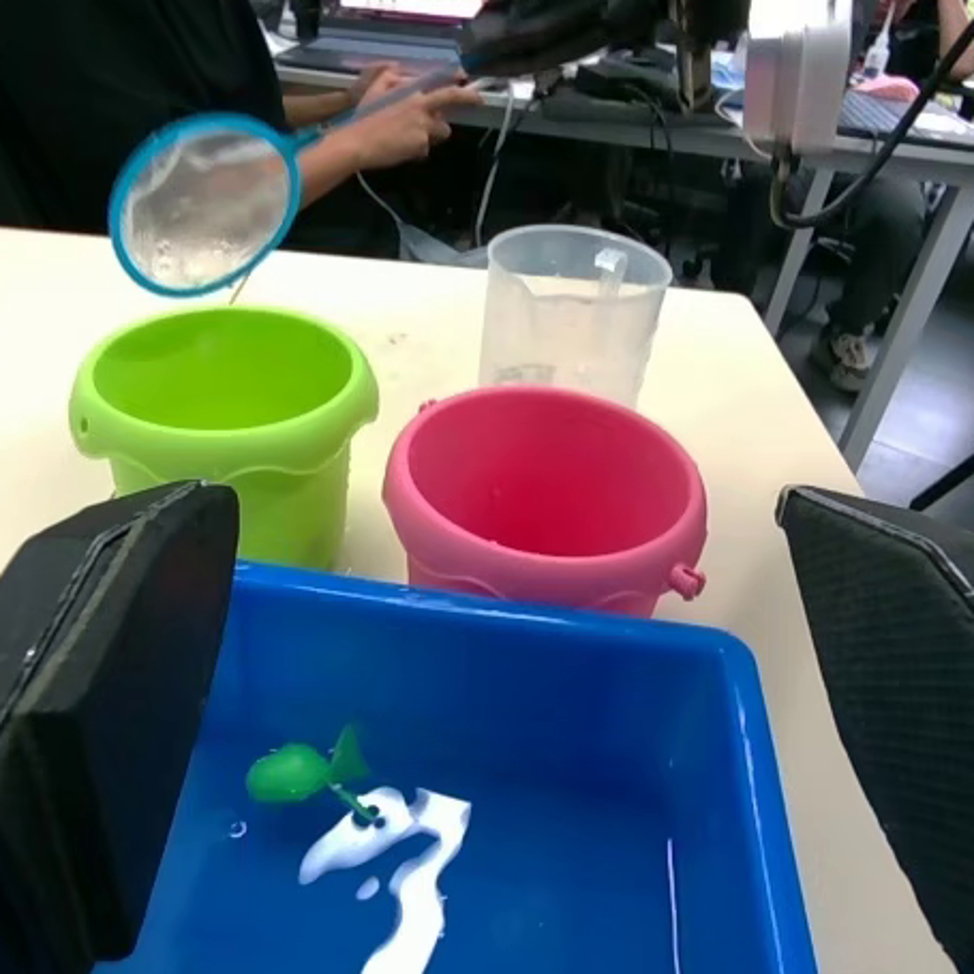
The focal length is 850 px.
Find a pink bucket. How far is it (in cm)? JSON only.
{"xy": [534, 495], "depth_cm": 34.8}
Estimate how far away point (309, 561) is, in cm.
33.4
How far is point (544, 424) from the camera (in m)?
0.338
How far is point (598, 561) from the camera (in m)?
0.253
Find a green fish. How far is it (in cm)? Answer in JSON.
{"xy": [296, 773], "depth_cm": 24.6}
